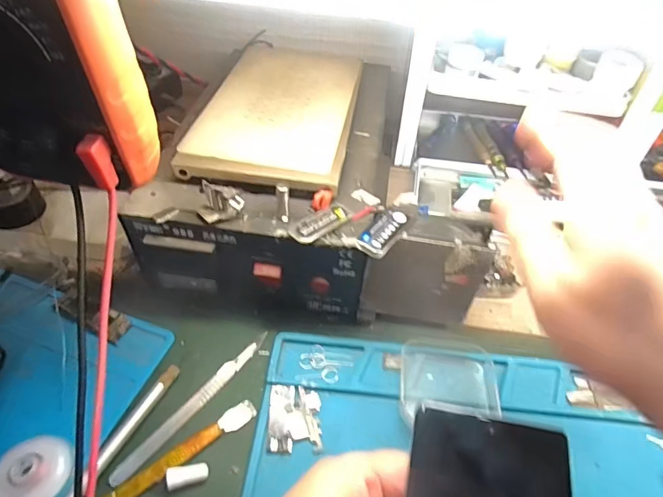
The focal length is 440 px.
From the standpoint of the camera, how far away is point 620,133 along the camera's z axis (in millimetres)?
414

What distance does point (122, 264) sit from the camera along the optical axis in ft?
1.211

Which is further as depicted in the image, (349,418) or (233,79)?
(233,79)

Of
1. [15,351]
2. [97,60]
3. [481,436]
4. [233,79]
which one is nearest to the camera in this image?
[97,60]

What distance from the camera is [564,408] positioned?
11.41 inches

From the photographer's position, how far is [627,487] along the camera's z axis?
25.9 centimetres

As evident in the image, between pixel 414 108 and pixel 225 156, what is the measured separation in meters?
0.208

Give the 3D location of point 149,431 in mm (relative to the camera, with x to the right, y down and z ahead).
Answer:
(-115, 115, 274)

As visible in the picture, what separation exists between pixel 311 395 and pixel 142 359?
0.403 feet

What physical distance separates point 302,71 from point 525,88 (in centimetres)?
20.5

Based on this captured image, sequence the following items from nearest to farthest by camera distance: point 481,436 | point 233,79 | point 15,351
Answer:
point 481,436, point 15,351, point 233,79

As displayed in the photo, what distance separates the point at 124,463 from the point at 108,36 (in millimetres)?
229

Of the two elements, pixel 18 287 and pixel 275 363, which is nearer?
pixel 275 363

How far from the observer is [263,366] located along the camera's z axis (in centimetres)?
31.1

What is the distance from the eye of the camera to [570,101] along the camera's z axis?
0.413 metres

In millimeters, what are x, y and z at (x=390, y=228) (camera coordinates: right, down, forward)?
(37, -12, 277)

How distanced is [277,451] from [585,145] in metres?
0.393

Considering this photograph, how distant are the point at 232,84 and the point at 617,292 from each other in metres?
0.312

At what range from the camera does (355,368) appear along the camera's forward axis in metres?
0.307

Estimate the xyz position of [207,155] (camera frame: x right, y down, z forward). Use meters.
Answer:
(-0.084, -0.063, 0.304)

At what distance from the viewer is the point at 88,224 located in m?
0.362

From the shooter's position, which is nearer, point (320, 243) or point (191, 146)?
point (320, 243)

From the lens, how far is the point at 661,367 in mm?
158
